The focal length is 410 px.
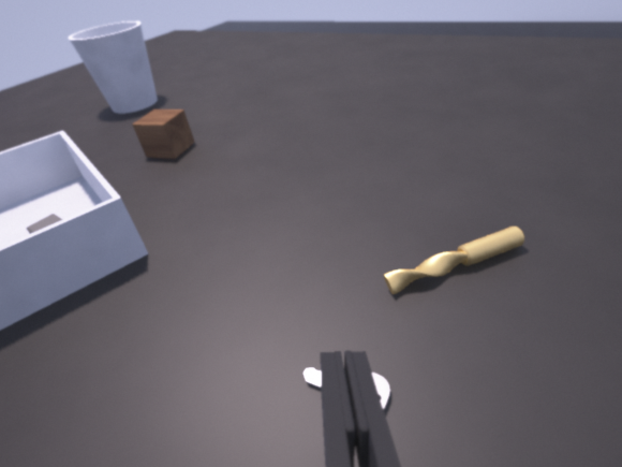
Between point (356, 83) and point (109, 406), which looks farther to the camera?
point (356, 83)

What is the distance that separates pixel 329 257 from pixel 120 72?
0.39 metres

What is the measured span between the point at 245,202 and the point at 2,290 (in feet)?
0.52

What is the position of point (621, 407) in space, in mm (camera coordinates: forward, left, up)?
(161, -122, -68)

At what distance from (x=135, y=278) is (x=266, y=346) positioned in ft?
0.36

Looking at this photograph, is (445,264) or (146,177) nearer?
(445,264)

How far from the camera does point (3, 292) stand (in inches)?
9.28

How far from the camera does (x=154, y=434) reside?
0.18m

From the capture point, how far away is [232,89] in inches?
21.21

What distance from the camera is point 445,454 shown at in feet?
0.51

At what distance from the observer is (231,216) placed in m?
0.30

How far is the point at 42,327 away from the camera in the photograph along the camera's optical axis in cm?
24.0

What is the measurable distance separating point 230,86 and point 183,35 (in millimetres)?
413

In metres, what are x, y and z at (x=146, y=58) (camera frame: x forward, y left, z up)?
(0.509, 0.203, 0.216)

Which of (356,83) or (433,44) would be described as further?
(433,44)

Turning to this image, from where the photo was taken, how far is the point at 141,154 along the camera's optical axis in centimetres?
41.5

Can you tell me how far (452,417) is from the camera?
0.549 feet

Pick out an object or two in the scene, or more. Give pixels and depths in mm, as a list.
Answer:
- cup (118,64): 481 mm
- block (164,133): 379 mm
- tray (52,250): 242 mm
